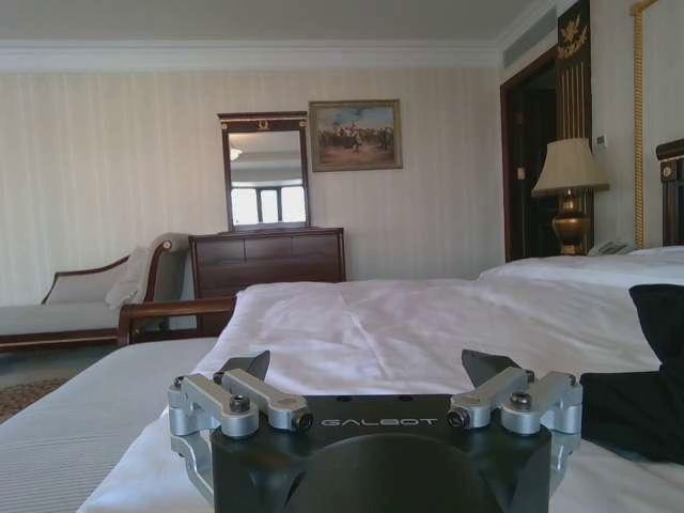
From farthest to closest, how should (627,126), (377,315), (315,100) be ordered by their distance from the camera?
(315,100)
(627,126)
(377,315)

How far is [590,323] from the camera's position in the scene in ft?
2.706

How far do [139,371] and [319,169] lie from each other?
2.731 meters

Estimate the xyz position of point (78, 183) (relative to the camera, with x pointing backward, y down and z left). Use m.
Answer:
(-3.460, -0.652, 2.209)

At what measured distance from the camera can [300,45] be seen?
3609mm

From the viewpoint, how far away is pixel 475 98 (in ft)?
12.600

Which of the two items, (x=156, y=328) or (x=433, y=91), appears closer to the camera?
(x=156, y=328)

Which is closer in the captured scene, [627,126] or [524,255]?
[627,126]

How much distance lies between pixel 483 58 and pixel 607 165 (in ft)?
5.896

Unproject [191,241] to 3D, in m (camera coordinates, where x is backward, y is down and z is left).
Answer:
(-3.130, -0.156, 1.140)

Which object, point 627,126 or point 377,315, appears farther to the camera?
point 627,126

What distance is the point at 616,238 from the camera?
2.550 metres

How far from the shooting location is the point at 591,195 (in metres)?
2.744

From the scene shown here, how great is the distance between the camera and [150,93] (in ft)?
11.461

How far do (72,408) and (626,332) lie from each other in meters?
1.190

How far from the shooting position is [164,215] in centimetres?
355.6

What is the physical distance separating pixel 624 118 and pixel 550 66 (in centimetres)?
98.7

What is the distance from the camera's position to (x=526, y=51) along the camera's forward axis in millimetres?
3405

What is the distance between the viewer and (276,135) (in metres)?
3.597

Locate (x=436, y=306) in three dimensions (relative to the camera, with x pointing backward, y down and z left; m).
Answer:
(-1.068, 0.112, -0.232)

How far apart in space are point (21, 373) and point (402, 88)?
143.49 inches

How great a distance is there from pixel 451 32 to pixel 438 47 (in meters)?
0.196

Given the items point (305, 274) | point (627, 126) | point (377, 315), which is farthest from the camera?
point (305, 274)
